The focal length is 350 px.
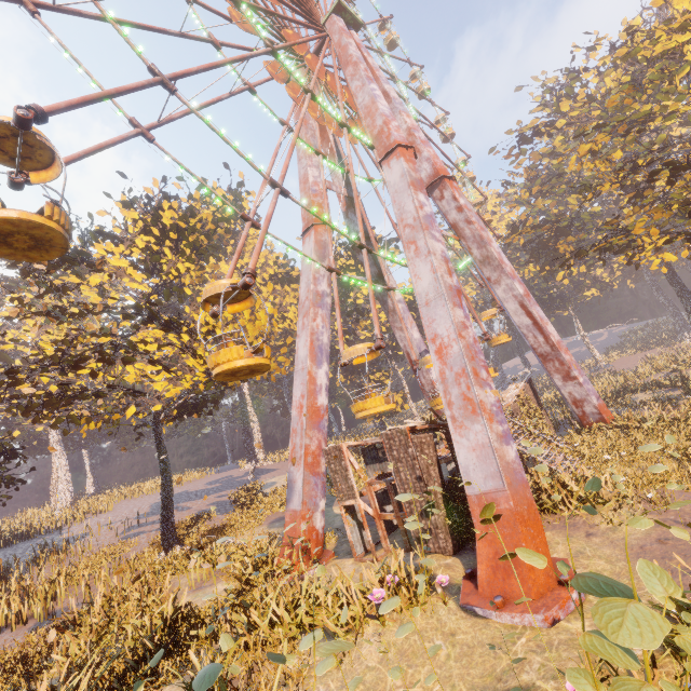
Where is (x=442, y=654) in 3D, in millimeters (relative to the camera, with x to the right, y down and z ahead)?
(1849, 5917, 6609)

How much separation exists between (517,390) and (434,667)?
15.2 meters

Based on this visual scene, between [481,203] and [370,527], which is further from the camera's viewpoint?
[481,203]

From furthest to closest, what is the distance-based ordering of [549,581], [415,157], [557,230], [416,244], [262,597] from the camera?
[557,230] → [415,157] → [416,244] → [262,597] → [549,581]

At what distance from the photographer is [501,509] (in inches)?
322

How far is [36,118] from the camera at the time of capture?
24.0 feet

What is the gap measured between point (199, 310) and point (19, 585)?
16131 mm

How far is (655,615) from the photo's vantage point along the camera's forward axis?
2396mm

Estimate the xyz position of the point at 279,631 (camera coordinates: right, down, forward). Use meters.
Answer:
(-1.59, 6.84, 8.27)

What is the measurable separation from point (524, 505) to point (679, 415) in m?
13.7

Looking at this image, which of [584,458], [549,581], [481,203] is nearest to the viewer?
[549,581]

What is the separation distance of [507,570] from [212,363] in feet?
28.1

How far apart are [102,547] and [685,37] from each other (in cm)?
3978

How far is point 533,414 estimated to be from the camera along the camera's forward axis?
734 inches

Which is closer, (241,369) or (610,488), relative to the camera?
(241,369)

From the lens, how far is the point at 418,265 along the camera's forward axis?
40.5 feet

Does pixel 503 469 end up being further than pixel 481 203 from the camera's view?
No

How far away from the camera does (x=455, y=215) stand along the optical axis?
1869 cm

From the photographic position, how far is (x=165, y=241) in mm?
18375

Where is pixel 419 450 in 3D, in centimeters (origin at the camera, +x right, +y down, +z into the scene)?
(226, 322, 1055)

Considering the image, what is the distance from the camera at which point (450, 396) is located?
32.7 feet

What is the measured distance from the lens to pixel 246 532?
18.9m

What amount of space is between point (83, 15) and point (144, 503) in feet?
120
